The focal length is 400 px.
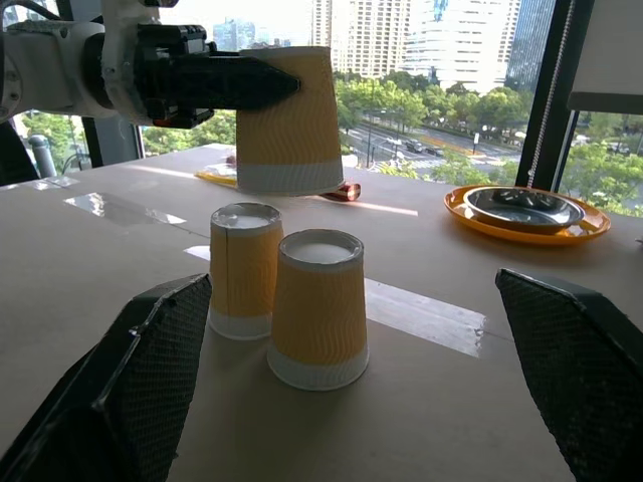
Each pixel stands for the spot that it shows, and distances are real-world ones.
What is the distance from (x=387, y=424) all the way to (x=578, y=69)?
649mm

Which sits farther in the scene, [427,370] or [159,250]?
[159,250]

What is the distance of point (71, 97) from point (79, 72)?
18 millimetres

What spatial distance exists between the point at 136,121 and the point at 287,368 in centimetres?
19.0

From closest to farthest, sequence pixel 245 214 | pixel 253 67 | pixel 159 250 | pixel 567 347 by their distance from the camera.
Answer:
pixel 567 347 → pixel 253 67 → pixel 245 214 → pixel 159 250

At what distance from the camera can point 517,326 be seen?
0.301 feet

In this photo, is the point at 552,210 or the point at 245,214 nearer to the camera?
the point at 245,214

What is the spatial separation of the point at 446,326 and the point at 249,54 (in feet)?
0.800

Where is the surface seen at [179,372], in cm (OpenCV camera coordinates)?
(-2.7, 2.6, 7.9)

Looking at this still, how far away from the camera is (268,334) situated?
30.8 centimetres

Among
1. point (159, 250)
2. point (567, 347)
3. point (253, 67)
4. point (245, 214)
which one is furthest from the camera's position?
point (159, 250)

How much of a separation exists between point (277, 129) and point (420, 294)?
0.673 ft

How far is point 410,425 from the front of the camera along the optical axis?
0.752ft

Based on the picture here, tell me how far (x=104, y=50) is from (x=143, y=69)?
0.079 feet

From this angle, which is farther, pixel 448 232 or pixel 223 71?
pixel 448 232

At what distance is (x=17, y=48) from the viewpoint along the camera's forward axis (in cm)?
25.1

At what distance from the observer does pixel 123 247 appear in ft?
1.469

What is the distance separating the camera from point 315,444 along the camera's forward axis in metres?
0.218

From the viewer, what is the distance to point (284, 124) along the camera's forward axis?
0.244 meters

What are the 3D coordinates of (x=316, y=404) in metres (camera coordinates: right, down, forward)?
(0.000, 0.098, 0.244)

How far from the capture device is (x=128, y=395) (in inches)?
2.42

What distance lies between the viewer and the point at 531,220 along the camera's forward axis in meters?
0.536

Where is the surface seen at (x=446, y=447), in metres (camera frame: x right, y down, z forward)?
(0.070, 0.110, 0.215)
